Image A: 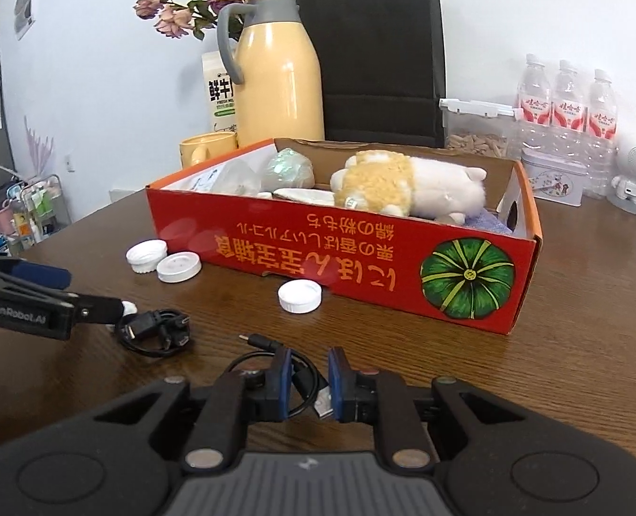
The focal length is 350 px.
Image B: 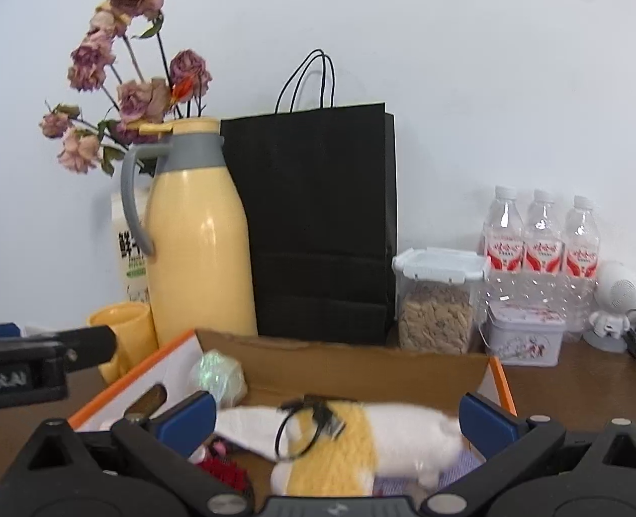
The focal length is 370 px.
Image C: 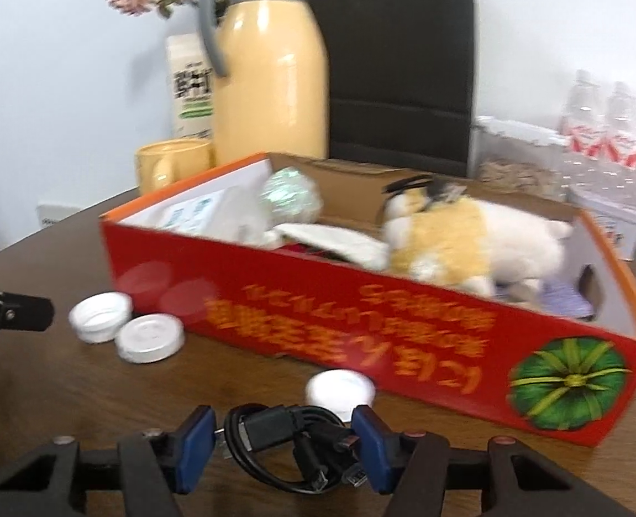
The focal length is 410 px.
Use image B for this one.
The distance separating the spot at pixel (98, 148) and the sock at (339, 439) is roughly twenty-one inches.
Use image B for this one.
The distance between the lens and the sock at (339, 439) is eight inches.
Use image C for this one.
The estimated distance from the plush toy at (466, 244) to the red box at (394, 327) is two inches.
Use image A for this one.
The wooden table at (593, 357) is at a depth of seven inches.
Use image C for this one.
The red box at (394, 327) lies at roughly seven inches from the camera.
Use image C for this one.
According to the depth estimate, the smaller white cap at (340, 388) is eight inches from the camera.
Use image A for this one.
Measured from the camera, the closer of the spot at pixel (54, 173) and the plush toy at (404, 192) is the plush toy at (404, 192).
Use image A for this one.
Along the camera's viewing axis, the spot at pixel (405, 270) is nine inches out.
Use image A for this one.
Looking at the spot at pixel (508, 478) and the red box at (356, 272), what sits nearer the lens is the spot at pixel (508, 478).
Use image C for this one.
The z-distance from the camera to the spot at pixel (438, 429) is seven inches.
